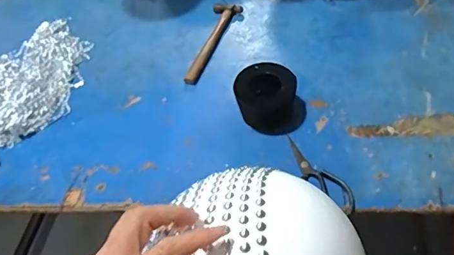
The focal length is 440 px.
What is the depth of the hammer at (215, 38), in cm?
104.3
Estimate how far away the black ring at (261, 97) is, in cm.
84.5
